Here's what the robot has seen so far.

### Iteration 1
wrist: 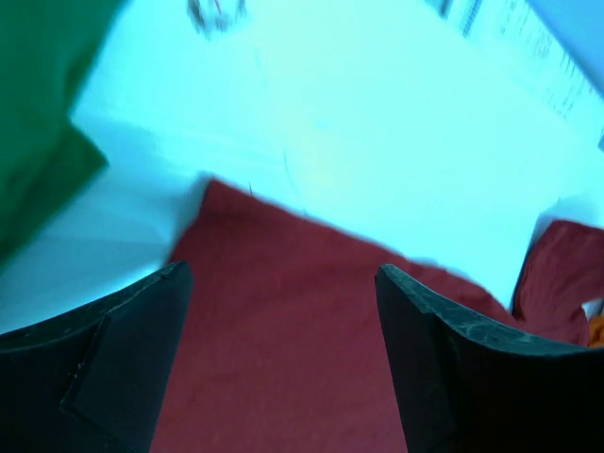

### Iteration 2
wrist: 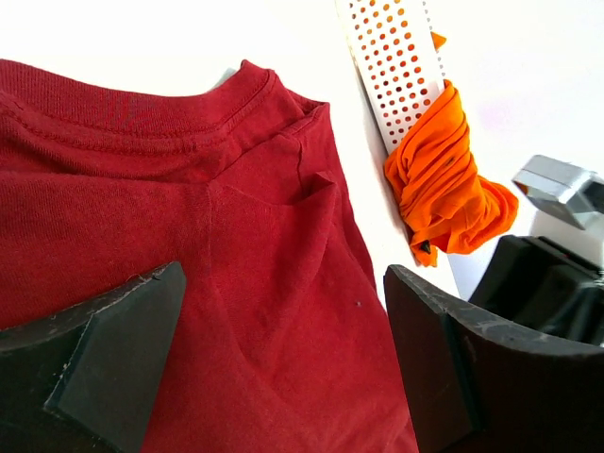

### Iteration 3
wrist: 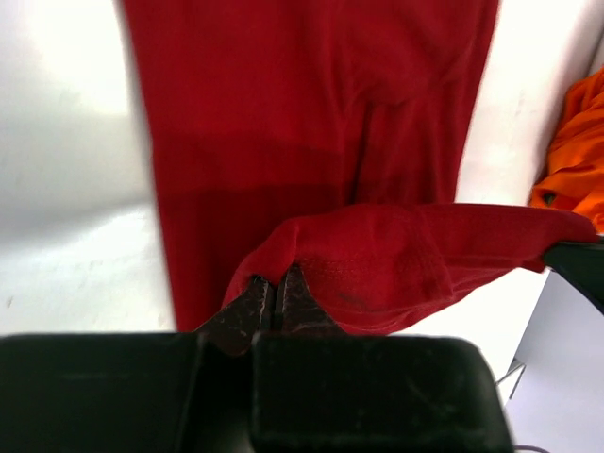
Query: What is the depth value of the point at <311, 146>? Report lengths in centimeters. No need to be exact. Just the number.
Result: 21
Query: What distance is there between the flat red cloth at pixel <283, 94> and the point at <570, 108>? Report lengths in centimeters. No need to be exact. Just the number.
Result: 35
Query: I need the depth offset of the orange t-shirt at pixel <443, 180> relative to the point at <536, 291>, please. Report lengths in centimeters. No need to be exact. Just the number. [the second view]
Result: 16
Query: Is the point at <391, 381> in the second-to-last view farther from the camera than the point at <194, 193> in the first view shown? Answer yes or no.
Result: Yes
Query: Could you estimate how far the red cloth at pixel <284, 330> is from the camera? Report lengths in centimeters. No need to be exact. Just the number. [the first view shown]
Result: 21
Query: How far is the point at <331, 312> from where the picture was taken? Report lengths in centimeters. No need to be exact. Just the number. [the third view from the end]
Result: 23
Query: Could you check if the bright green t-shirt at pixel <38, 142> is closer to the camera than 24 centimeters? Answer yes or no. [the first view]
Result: Yes
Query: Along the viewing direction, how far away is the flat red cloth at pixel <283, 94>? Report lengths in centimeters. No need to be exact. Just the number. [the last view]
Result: 19
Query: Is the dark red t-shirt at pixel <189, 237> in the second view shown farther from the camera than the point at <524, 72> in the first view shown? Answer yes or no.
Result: No
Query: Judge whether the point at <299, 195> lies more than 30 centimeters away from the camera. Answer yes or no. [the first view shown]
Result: No
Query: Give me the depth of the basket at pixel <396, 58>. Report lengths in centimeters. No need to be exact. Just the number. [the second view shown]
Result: 39
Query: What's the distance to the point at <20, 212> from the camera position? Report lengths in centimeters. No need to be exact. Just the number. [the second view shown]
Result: 11
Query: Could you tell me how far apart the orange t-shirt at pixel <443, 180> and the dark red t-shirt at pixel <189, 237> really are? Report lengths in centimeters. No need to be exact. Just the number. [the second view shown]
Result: 33
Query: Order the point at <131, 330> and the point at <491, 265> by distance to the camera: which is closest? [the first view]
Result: point at <131, 330>
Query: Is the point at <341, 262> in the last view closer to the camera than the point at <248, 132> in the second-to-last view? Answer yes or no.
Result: Yes
